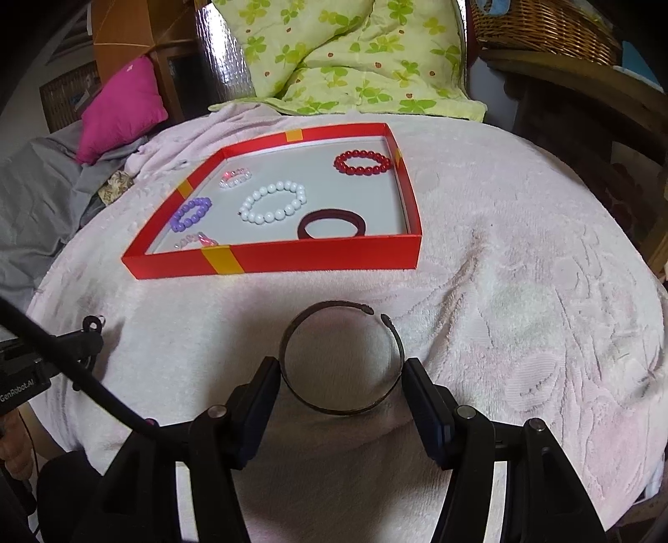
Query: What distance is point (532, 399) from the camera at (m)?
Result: 0.105 m
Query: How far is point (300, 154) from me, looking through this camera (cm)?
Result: 30.9 cm
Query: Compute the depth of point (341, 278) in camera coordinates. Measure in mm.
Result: 170 mm
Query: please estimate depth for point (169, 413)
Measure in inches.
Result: 4.8 in
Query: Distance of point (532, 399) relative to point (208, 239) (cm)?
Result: 27.4 cm
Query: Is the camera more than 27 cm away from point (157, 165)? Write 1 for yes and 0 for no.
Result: 1
